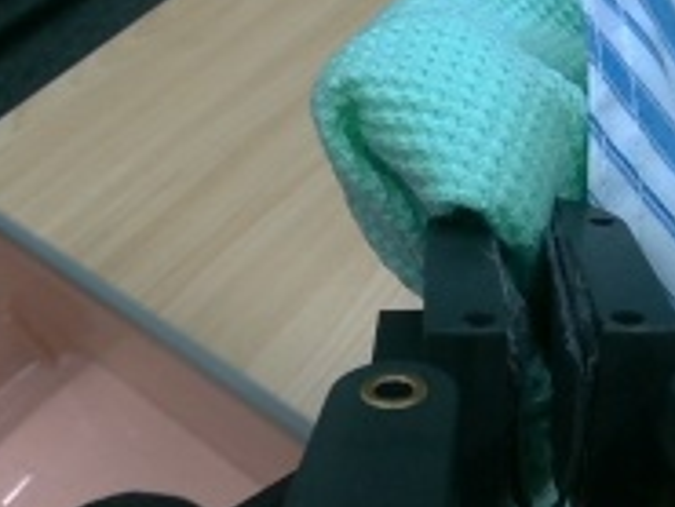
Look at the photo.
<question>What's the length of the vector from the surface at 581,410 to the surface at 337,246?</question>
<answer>Straight-line distance, the surface at 581,410 to the surface at 337,246: 0.283m.</answer>
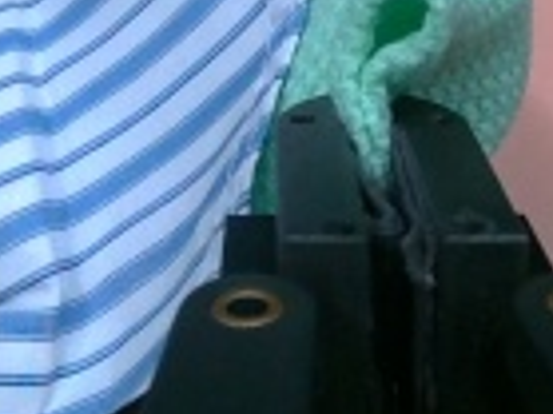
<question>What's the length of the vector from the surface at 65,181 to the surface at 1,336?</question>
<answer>Straight-line distance, the surface at 65,181 to the surface at 1,336: 0.025m.</answer>
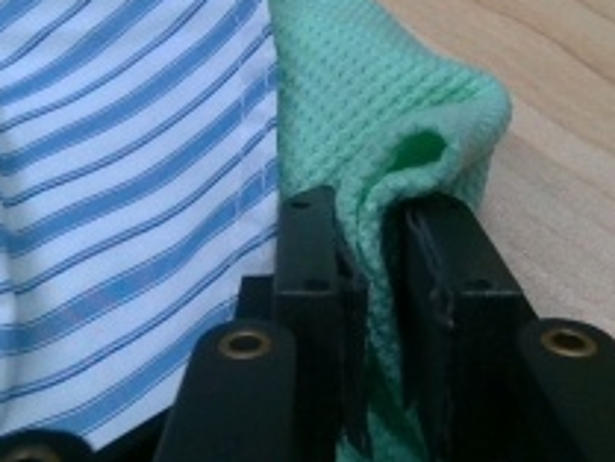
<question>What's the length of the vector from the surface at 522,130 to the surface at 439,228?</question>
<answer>Straight-line distance, the surface at 522,130 to the surface at 439,228: 0.053m.</answer>
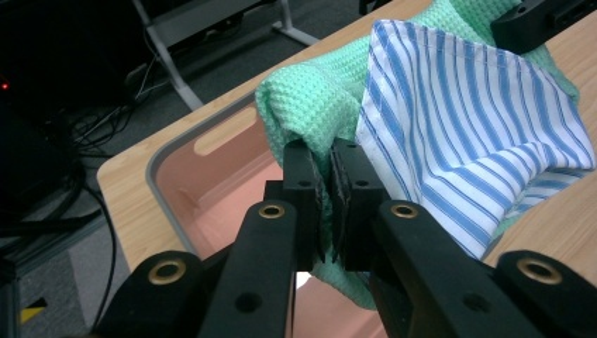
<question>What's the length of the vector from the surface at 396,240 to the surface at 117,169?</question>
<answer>Straight-line distance, the surface at 396,240 to the surface at 117,169: 0.466m.</answer>
